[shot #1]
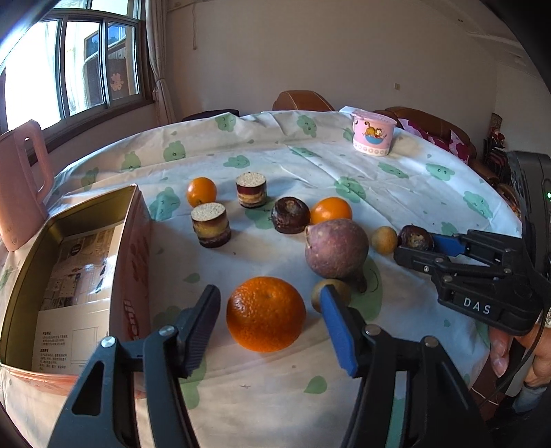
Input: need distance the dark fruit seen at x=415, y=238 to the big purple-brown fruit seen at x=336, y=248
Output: roughly 9.4 centimetres
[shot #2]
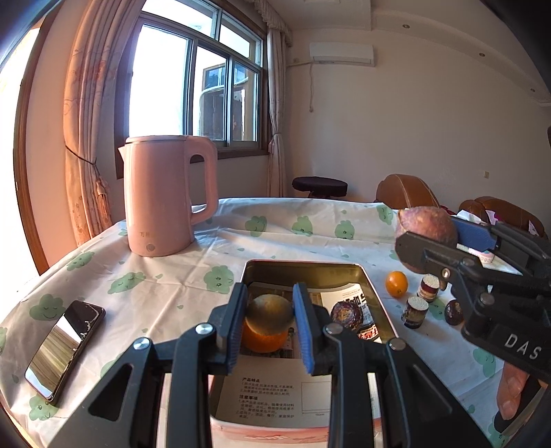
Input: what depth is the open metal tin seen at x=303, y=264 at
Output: I'd estimate 26.6 centimetres.
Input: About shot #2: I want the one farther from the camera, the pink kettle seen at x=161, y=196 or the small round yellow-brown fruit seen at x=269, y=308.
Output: The pink kettle.
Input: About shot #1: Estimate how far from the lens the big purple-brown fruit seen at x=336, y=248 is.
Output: It's roughly 13.2 centimetres from the lens.
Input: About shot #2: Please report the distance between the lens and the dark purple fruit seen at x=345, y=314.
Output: The dark purple fruit seen at x=345, y=314 sits about 20.1 centimetres away.
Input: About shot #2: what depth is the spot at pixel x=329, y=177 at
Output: The spot at pixel x=329, y=177 sits about 246.9 centimetres away.
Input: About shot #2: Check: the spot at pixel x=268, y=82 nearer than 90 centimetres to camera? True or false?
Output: false
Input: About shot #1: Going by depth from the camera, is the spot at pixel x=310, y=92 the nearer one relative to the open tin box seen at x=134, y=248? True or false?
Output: false
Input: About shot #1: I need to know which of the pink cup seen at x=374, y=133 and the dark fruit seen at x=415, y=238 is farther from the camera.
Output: The pink cup is further away.
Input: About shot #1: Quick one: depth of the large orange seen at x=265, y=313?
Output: About 9.8 centimetres.
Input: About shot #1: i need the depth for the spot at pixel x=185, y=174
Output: Depth: 30.4 centimetres.
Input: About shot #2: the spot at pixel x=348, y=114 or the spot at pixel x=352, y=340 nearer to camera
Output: Looks like the spot at pixel x=352, y=340.
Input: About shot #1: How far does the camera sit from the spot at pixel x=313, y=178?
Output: It's about 28.3 centimetres away.
